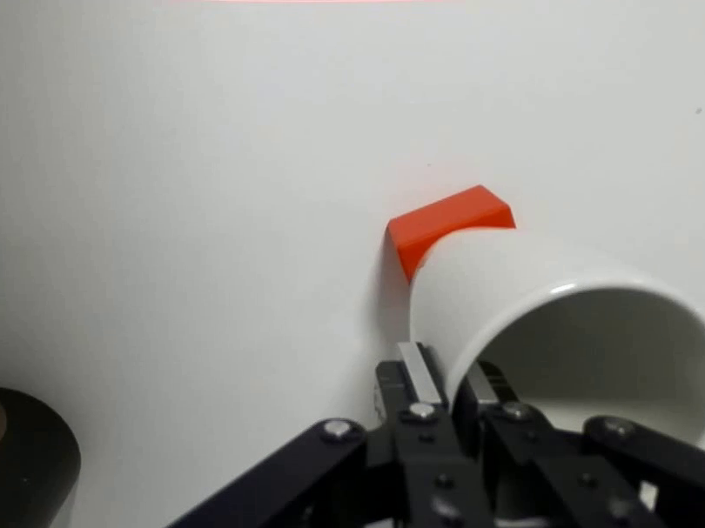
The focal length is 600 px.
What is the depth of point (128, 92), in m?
0.279
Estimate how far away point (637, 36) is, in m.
0.266
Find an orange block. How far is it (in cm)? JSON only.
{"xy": [471, 210], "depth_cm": 25.3}
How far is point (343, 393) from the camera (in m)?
0.338
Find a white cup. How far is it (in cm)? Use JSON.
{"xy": [602, 346], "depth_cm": 20.3}
